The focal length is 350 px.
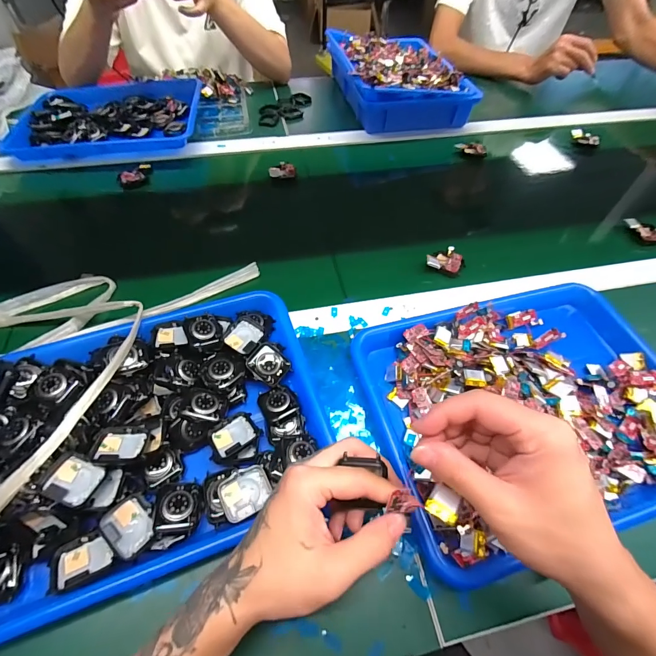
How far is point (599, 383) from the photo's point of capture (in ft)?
1.244

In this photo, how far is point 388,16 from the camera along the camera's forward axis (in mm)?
2034

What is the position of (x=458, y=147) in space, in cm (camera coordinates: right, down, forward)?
(25.3, -35.0, 67.1)

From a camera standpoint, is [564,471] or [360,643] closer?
[564,471]

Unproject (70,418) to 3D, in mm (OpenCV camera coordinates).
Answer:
(-218, 76, 293)

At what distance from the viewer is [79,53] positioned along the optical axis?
682mm

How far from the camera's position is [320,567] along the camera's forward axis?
20.2 cm

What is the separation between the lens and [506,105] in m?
0.823

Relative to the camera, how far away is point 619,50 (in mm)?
866

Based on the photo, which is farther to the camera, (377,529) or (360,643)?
(360,643)

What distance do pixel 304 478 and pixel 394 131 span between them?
2.323 feet

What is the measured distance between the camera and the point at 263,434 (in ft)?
1.143

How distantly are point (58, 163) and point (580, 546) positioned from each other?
0.831m

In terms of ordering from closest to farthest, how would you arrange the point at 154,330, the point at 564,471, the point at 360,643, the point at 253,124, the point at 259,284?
the point at 564,471, the point at 360,643, the point at 154,330, the point at 259,284, the point at 253,124

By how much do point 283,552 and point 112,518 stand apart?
6.61 inches

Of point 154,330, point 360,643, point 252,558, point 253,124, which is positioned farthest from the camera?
point 253,124

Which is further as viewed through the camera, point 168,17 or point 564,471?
point 168,17

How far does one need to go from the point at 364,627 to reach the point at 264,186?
3.313ft

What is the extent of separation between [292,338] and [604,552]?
0.973 feet

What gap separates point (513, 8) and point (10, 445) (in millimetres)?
1331

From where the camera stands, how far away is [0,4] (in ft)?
5.666

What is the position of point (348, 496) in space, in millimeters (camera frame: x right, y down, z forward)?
(13, 109, 225)

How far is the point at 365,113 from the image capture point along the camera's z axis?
0.661 metres
